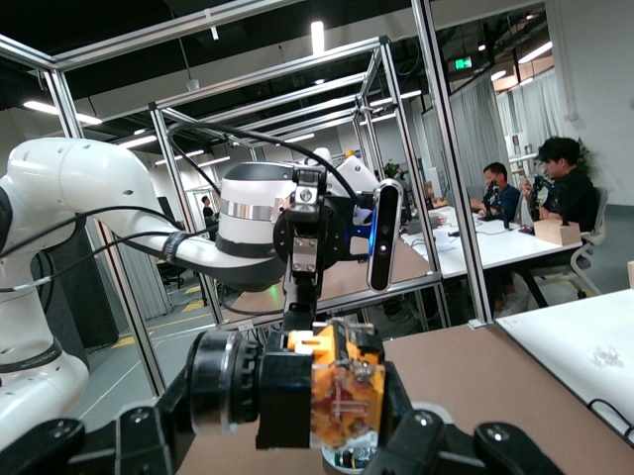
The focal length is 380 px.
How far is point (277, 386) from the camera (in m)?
0.12
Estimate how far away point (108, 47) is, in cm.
117.0
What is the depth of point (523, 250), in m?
2.04
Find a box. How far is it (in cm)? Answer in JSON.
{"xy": [549, 230], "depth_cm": 202.9}
